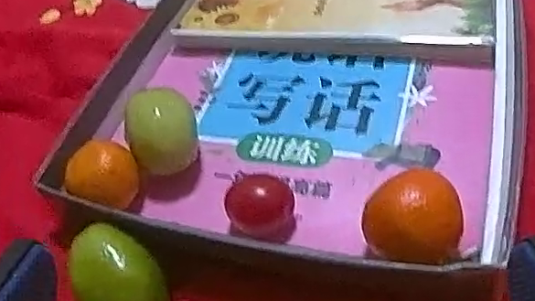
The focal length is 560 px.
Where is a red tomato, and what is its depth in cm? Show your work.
Position in the image: (258, 203)
Endpoints: (223, 207), (294, 207)
Size in pixels = 294 - 223 = 71 px
Physical size: about 3.2 cm
Distance from the camera = focal length * physical size / size in pixels = 560 * 3.2 / 71 = 25.2 cm
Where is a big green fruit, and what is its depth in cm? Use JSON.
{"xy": [116, 279], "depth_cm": 21.7}
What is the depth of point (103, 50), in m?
0.38
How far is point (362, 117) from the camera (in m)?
0.29
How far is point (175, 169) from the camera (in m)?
0.27
